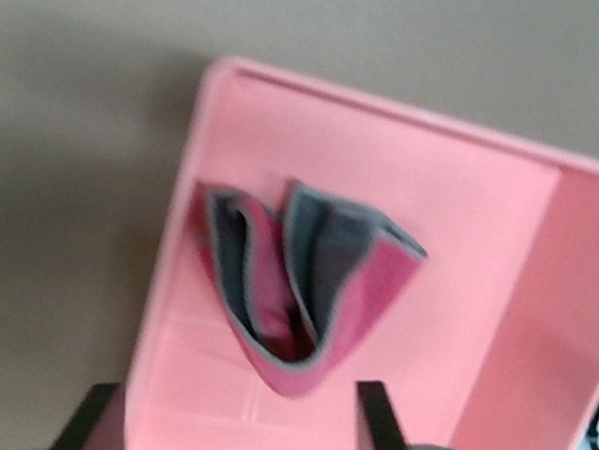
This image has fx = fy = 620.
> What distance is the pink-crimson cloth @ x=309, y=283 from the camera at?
approx. 375 mm
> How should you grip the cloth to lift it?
Pinch a raised fold gently.
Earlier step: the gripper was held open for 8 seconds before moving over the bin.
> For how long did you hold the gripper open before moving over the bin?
I held the gripper open for 8 seconds.
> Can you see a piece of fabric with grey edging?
Yes, there is a piece of fabric with grey edging.
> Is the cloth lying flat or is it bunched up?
The cloth is bunched up in loose folds.
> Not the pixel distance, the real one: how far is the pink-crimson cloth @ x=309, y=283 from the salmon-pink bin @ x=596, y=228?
approx. 173 mm
